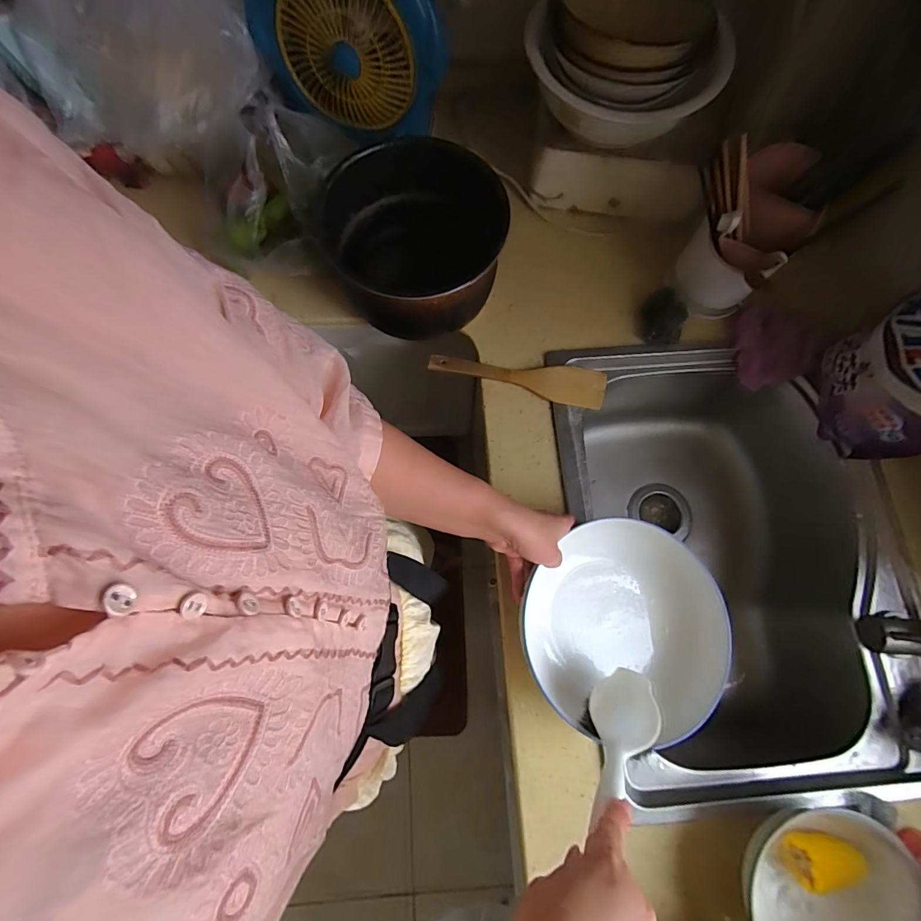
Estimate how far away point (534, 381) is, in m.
0.60
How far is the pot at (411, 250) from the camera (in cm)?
60.6
